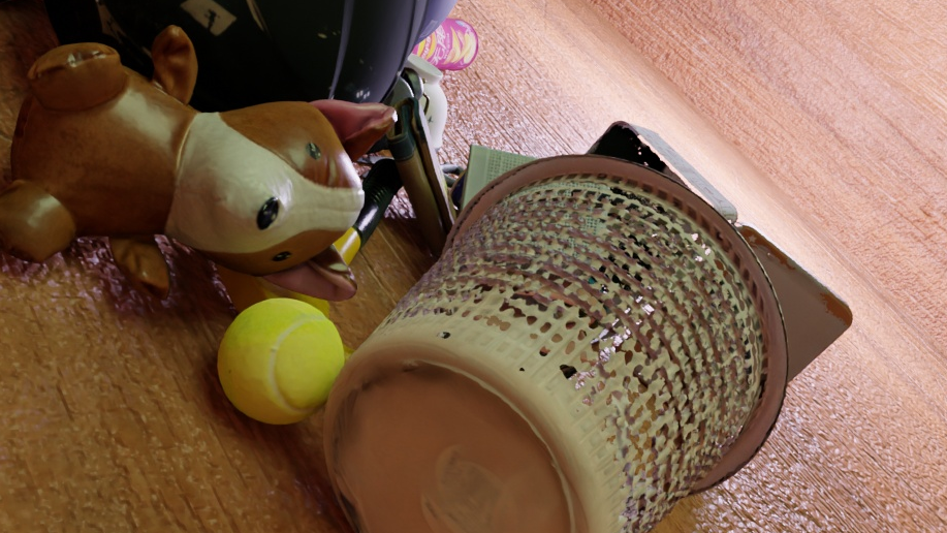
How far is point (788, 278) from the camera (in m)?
0.806
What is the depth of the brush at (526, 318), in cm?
72.6
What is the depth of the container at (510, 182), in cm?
74.5
